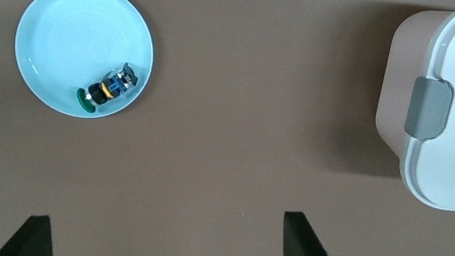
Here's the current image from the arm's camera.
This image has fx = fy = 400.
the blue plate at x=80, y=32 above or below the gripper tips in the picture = Above
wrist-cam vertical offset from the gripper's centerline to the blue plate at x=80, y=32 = Up 8.4 cm
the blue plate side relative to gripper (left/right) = Left
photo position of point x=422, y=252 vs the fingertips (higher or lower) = Lower
